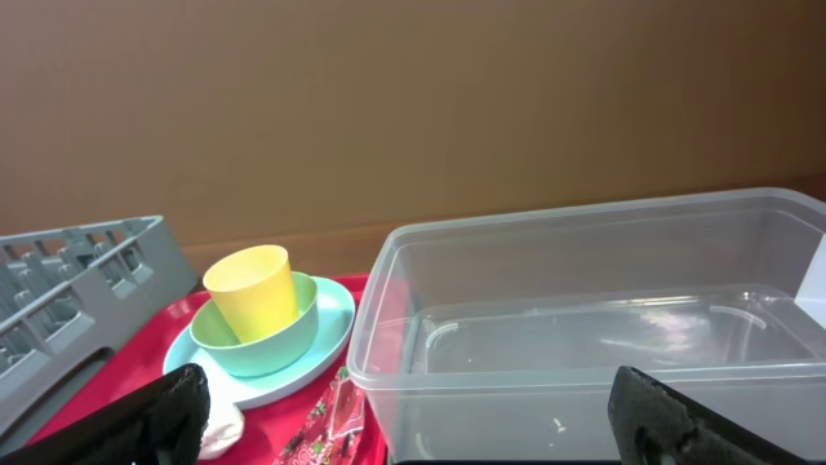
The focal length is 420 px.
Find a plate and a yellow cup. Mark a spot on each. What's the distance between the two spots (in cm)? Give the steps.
Plate: pixel (251, 393), depth ≈ 34.8 cm
Yellow cup: pixel (248, 282), depth ≈ 37.8 cm
Gap across the image ≈ 9.0 cm
Depth gap = 37.8 - 34.8 = 3.0 cm
Total distance = √(gap across the image² + depth gap²) = √(9.0² + 3.0²) = 9.5 cm
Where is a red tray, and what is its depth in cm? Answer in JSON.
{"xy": [130, 370], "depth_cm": 39.7}
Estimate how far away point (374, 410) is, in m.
0.230
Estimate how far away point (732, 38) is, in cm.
48.1
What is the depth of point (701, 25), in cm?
47.9
